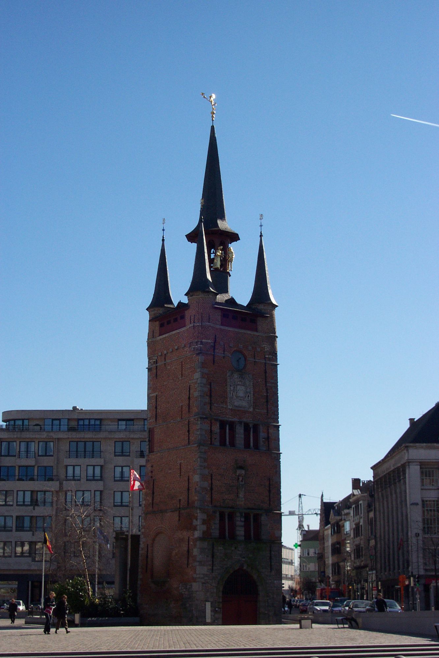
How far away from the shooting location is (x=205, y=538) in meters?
50.3

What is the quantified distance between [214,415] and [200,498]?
4.91m

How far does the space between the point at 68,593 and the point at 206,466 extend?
10.2 meters

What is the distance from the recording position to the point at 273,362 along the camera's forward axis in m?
56.4

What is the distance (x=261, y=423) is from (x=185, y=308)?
8361 mm

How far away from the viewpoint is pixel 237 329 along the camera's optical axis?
5541 cm

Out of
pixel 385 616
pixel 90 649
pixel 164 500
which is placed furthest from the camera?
pixel 164 500

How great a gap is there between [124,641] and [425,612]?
41.2ft

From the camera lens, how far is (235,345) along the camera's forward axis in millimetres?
55031

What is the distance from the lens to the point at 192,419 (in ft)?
173

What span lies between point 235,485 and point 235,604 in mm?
6610

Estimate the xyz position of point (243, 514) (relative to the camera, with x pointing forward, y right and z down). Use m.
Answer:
(52.53, 1.39, 10.73)

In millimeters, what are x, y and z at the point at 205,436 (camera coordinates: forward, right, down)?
(52031, -812, 6168)

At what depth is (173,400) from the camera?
5488 centimetres

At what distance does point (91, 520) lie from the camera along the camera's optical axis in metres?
73.7

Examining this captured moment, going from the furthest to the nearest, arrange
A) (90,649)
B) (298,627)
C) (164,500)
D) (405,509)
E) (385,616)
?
(405,509), (164,500), (298,627), (385,616), (90,649)

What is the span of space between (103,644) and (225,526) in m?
20.3

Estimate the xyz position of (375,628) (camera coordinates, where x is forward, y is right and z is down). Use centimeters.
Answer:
(3806, 655, 1260)

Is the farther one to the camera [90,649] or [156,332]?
[156,332]

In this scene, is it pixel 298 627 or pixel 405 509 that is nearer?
pixel 298 627

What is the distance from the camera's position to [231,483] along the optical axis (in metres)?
52.4

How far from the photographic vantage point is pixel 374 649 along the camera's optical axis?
1178 inches

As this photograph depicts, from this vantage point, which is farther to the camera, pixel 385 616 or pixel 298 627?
pixel 298 627
